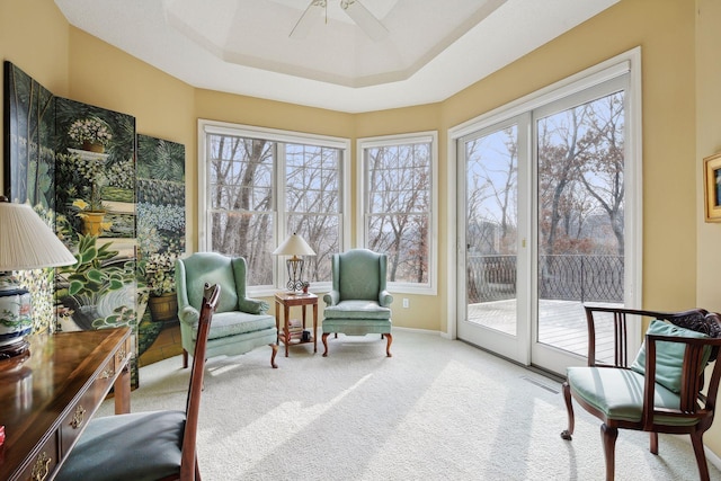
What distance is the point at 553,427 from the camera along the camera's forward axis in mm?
2166

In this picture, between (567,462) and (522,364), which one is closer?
(567,462)

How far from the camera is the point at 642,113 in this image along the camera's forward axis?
2.27 metres

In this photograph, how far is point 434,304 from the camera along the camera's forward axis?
4230mm

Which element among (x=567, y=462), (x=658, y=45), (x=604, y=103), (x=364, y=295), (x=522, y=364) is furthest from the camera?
(x=364, y=295)

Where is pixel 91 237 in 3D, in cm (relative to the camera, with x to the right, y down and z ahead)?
(-203, -3, 260)

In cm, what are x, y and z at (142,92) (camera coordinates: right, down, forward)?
(-205, -139, 324)

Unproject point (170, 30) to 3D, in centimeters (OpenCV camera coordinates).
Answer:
(-152, -168, 276)

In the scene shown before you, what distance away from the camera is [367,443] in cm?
202

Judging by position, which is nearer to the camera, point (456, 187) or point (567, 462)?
point (567, 462)

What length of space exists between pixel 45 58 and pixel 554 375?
4.55 meters

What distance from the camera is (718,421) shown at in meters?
1.82

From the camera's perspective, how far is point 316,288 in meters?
4.33

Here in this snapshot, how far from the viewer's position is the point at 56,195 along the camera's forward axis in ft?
8.12

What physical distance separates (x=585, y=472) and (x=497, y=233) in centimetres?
219

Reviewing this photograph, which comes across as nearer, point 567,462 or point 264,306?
point 567,462

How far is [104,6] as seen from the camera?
248 cm

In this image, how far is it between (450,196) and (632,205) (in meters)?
1.89

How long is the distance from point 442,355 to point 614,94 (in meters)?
2.64

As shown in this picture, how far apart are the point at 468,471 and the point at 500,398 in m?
0.93

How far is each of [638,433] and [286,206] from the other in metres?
3.75

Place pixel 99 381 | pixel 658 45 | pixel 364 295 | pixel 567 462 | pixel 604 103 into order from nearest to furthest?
1. pixel 99 381
2. pixel 567 462
3. pixel 658 45
4. pixel 604 103
5. pixel 364 295

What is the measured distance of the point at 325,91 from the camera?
12.7ft
